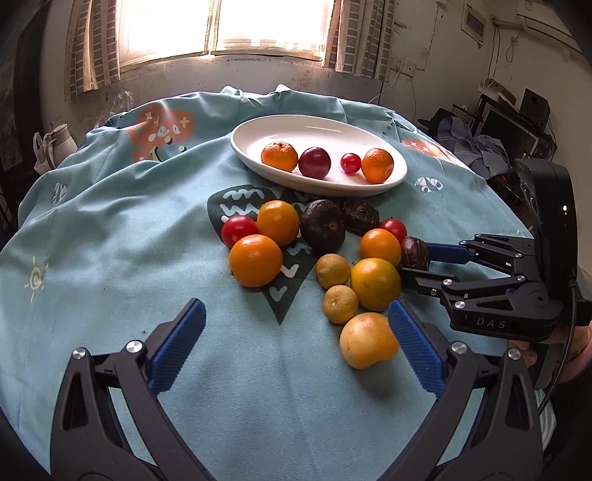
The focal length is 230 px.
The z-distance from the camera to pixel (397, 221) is 20.6 cm.
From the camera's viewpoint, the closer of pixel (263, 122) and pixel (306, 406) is pixel (306, 406).
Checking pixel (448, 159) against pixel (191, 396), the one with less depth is pixel (191, 396).
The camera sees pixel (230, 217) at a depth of 20.4 cm.
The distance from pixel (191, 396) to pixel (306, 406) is 7.0 cm.
